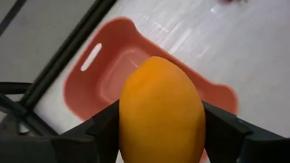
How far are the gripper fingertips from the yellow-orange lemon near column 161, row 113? 3.7 centimeters.
